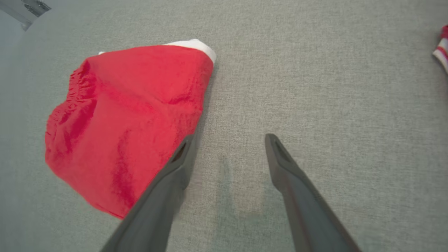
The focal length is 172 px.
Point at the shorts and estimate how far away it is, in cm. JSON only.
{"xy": [129, 115], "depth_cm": 15.6}
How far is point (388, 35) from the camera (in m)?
0.163
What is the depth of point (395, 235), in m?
0.125
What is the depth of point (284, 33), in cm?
18.8
